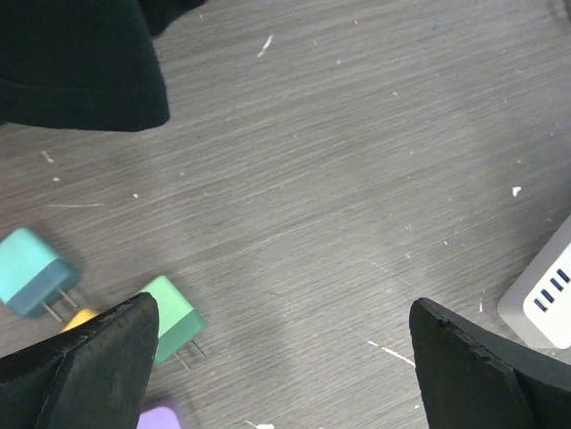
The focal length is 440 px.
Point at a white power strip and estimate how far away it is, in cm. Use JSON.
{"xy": [554, 298], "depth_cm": 32.8}
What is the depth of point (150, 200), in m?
0.319
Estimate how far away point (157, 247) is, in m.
0.315
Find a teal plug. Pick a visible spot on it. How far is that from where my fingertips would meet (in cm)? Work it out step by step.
Where the fingertips would meet: at (282, 302), depth: about 14.9 cm
Teal plug: at (29, 276), depth: about 27.2 cm
Ahead = object depth - fingertip depth = 27.2 - 14.9 = 12.3 cm
Right of the fingertips: about -15.8 cm
Down from the fingertips: about -0.1 cm
Total distance = sqrt(ahead^2 + right^2 + down^2) = sqrt(12.3^2 + (-15.8)^2 + (-0.1)^2) = 20.0 cm
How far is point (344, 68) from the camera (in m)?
0.364
